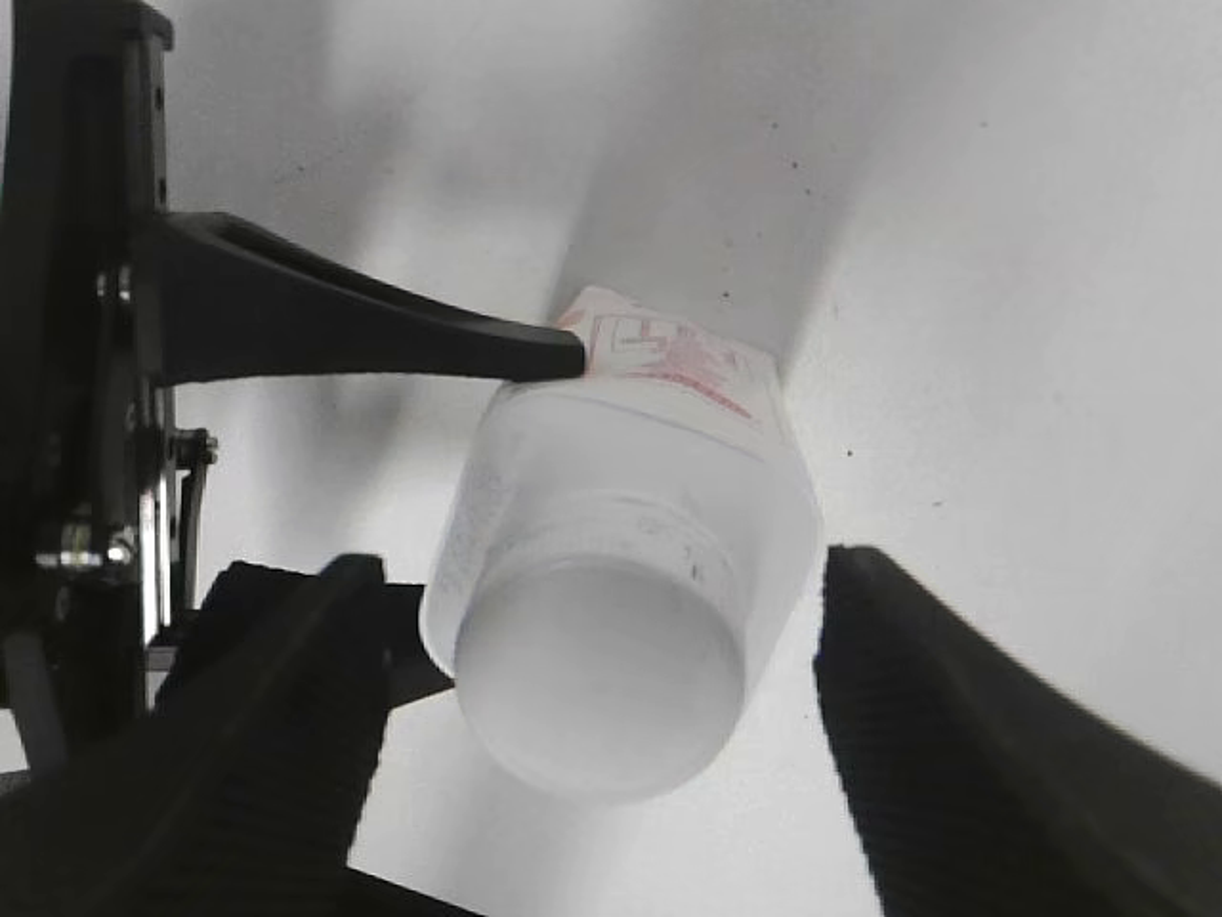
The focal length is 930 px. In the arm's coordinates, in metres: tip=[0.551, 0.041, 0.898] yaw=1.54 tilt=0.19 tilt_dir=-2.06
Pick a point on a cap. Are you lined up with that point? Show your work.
Cap: pixel (598, 675)
Going straight down, the gripper lands at: (606, 620)
Offset right in the image ≈ 0.000 m
Offset up in the image ≈ -0.004 m
Image right, in the arm's axes = (cos(yaw), sin(yaw)) = (cos(1.54), sin(1.54)) = (0.031, 1.000)
Image up, in the arm's axes = (-sin(yaw), cos(yaw)) = (-1.000, 0.031)
Move = offset right · image right + offset up · image up = 0.000 · (0.031, 1.000) + (-0.004) · (-1.000, 0.031) = (0.004, 0.000) m
Target = tip + move = (0.551, 0.041) + (0.004, 0.000) = (0.555, 0.041) m
Distance to move = √(0.004² + 0.000²) = 0.004 m
Lined up (within 0.02 m)? 0.004 < 0.02, so yes
